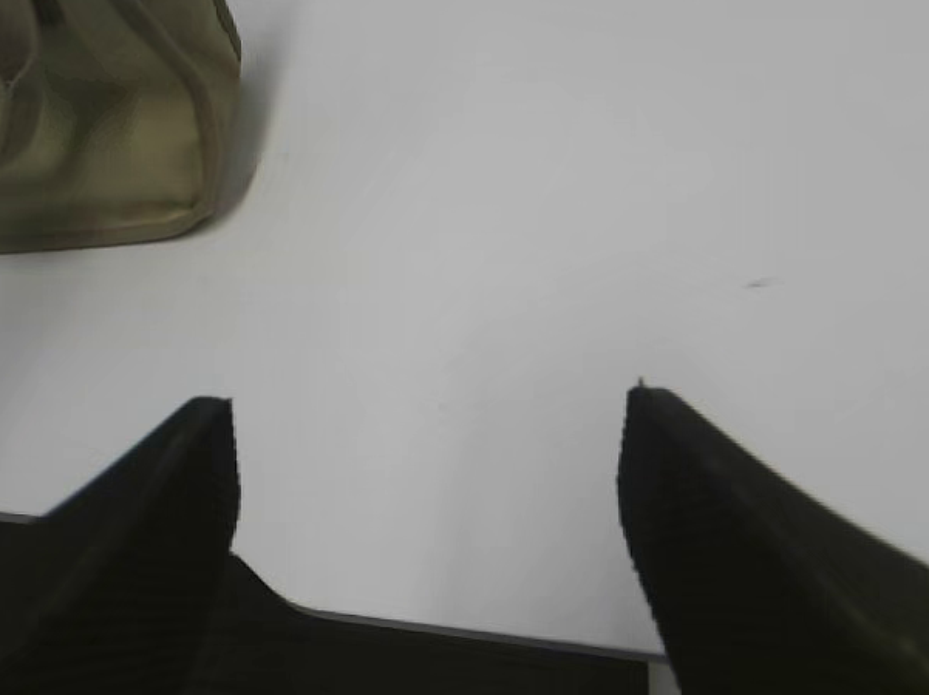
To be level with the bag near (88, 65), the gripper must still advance 11.2 in.
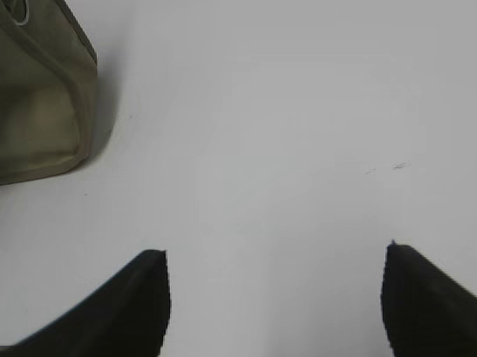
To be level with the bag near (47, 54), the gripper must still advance 10.6 in.
